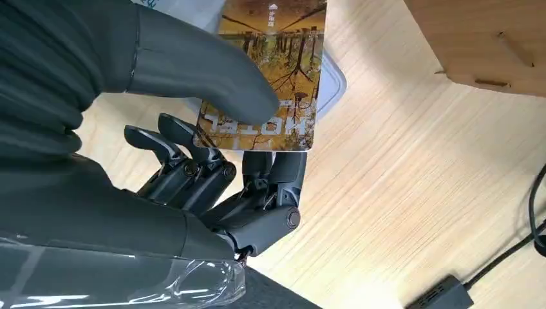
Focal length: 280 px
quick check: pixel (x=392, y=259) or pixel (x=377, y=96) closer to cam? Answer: pixel (x=377, y=96)
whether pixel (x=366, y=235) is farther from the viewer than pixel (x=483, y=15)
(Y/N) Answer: Y
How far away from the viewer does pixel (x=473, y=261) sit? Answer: 0.325 meters
